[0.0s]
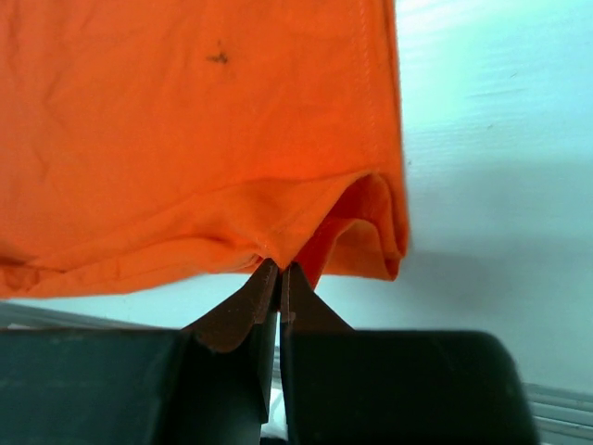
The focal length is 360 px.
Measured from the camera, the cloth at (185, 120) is twenty-four centimetres away.
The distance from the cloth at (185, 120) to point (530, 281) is twenty-two centimetres.
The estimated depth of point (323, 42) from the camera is eighteen centimetres.
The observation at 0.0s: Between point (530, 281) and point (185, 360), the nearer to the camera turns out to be point (185, 360).
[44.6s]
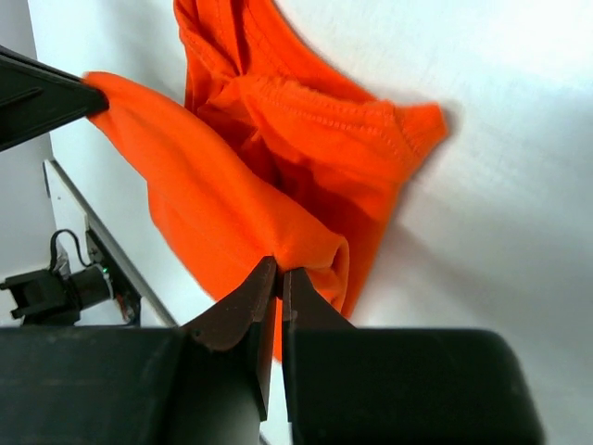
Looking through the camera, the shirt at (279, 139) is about twenty-two centimetres away.
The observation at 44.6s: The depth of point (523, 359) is eighteen centimetres.
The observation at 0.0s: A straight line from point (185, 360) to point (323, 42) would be nineteen centimetres long.
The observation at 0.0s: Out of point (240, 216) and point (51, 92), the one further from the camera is point (51, 92).
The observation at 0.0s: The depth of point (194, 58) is twenty-two centimetres.
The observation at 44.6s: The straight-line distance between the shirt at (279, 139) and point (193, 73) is eleven centimetres.
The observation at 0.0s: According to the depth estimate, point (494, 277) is twenty centimetres from the camera.
